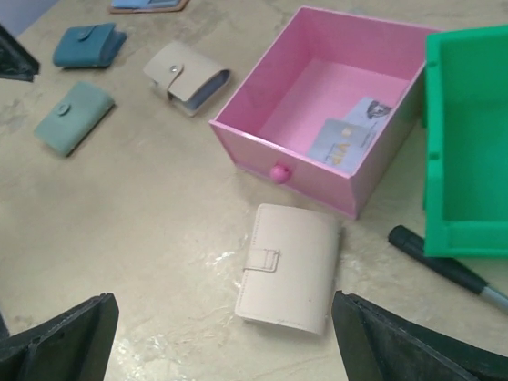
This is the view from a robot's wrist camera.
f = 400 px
how much left or right till im lined up with the pale card holder at (289, 279)
a) 5.3 centimetres to the right b) 5.3 centimetres to the left
a)

Along the approach vector, what's the offset from the TCP to the pink bin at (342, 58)?
a) 36.0 centimetres b) 66.0 centimetres
a)

Is the pink bin located at the right of the gripper, in this picture?
a) Yes b) No
a)

Distance the end effector must still advance to come level with the pale card holder at (289, 279)?
a) 7.2 centimetres b) 4.1 centimetres c) 2.4 centimetres d) 12.5 centimetres
d)

